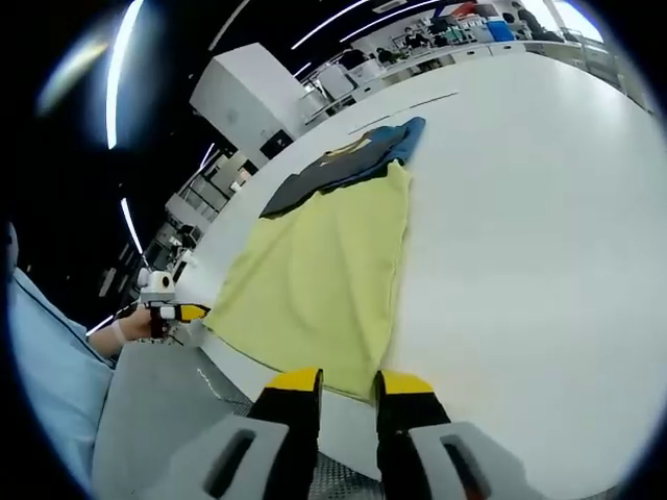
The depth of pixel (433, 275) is 5.0 inches.
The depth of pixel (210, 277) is 19.3 inches.
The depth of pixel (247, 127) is 92.1 inches.
